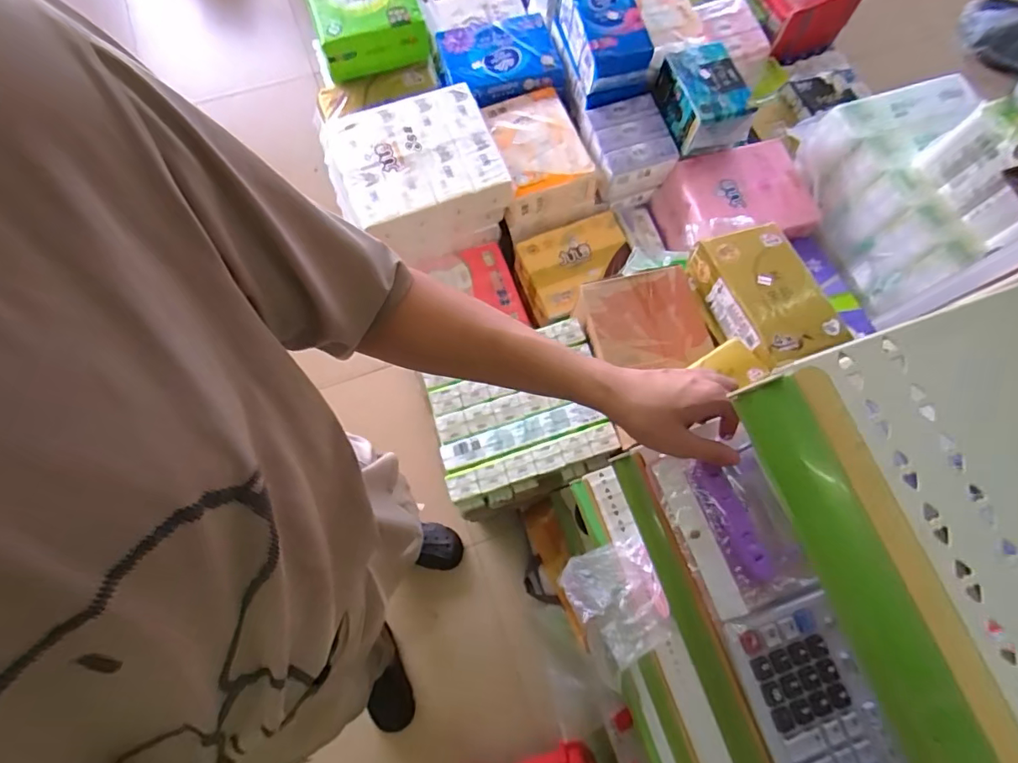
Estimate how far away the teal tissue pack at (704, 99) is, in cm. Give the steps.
Edge pixels: (680, 50), (728, 148)
Actual span ~ 25.6 cm
Apparent span = sqrt((728 - 680)**2 + (148 - 50)**2) = 109 px
Focal length ~ 510 px
Depth = focal length * actual span / apparent span = 510 * 25.6 / 109 = 119.8 cm
